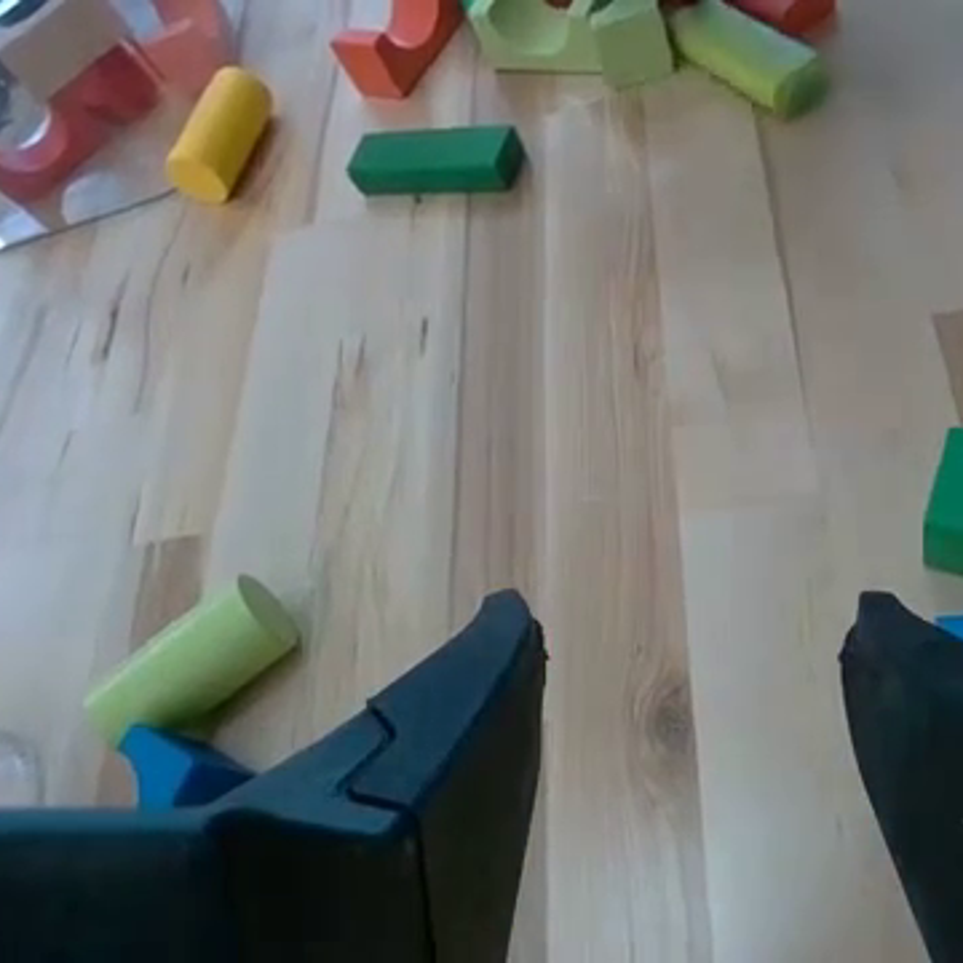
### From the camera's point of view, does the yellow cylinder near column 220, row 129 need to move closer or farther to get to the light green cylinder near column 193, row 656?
closer

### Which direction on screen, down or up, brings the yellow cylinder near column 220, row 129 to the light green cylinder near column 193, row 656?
down

